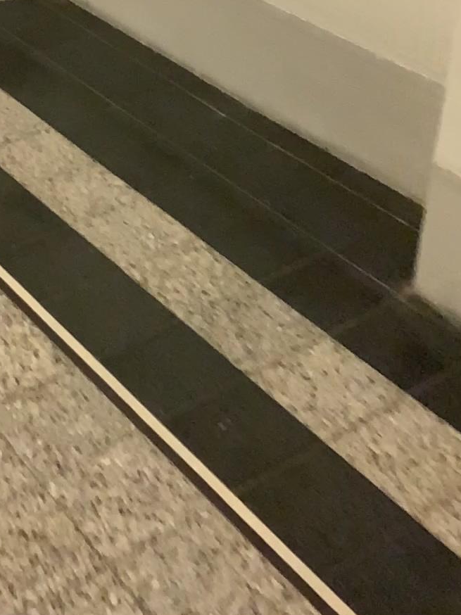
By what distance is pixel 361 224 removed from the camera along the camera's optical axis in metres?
2.49

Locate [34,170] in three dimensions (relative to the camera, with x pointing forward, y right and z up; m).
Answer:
(2.62, -0.46, 0.32)

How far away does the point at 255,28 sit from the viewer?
2.80 meters

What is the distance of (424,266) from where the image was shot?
2.26 m

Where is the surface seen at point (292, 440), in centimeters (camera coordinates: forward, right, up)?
(196, 10, -22)

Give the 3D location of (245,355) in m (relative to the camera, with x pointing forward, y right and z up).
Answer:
(2.13, 0.03, -0.09)

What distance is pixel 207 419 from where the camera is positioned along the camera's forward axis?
6.53 feet

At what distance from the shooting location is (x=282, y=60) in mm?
2762

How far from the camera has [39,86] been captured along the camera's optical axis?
117 inches

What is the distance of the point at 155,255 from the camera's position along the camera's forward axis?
7.77 ft

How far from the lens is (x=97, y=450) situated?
1.92m

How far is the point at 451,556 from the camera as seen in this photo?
179 centimetres
